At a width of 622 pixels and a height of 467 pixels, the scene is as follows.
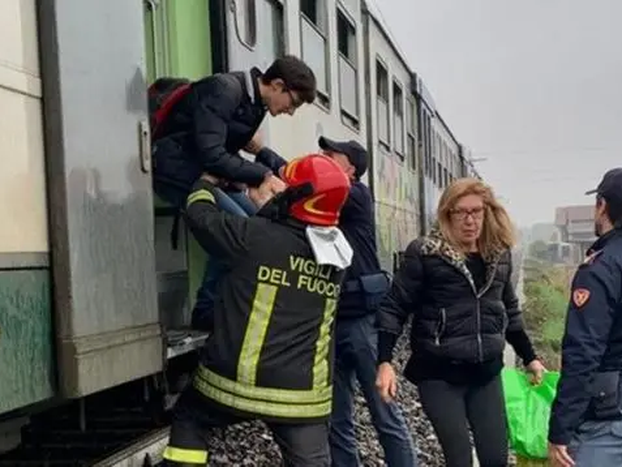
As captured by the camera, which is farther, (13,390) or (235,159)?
(235,159)

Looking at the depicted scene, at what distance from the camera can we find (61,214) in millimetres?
3036

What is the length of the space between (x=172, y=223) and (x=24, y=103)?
175 centimetres

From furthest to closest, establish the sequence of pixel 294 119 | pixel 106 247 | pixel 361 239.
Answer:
pixel 294 119 → pixel 361 239 → pixel 106 247

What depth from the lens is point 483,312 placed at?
4.22 meters

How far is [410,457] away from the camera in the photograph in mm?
4921

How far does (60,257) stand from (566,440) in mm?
1798

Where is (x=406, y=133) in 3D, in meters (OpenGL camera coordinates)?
(1.28, 1.34, -13.59)

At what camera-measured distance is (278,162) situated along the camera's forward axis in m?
4.82

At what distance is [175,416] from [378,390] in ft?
3.28

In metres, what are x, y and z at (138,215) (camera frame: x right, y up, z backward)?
(-0.62, 0.06, -3.62)

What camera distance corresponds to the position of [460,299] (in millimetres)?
4170

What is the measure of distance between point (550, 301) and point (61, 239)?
19.5 m

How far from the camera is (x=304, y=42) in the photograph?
6.72 m

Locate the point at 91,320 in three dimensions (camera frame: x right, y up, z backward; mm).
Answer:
(-700, -277, -3193)

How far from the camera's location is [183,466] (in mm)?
3762

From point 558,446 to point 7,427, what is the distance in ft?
6.23

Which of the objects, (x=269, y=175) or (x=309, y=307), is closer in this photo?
(x=309, y=307)

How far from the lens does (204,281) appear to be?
14.8ft

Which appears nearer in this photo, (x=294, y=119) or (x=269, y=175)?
(x=269, y=175)

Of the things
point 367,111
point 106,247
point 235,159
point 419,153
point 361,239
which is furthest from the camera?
point 419,153

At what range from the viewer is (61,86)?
9.99 feet

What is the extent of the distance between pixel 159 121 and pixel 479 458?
202cm
